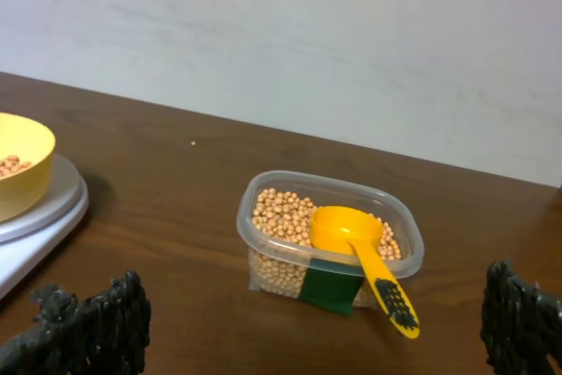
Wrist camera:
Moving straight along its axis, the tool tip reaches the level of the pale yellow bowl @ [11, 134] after 0.218 meters.
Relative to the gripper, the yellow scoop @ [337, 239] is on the right.
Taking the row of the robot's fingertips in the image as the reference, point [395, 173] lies above it.
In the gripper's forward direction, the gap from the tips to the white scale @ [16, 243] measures 0.145 meters.
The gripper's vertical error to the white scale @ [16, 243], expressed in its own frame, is 0.078 meters down.
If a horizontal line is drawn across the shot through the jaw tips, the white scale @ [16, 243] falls above it.
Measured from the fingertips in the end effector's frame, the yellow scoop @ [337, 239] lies 0.023 meters to the right, 0.082 meters down and 0.160 meters forward.
